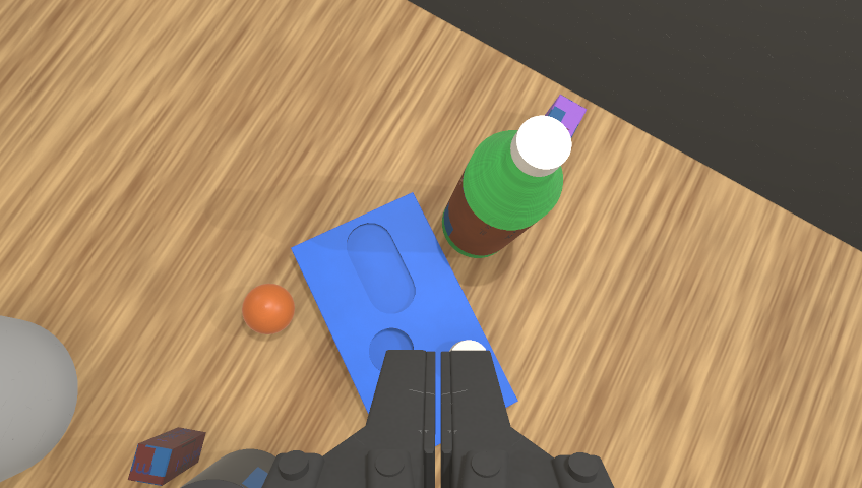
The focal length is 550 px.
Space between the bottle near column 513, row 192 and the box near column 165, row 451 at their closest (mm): 245 millimeters
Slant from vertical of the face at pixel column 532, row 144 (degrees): 90 degrees
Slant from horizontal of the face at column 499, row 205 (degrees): 65 degrees
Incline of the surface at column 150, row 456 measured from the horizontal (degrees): 0 degrees
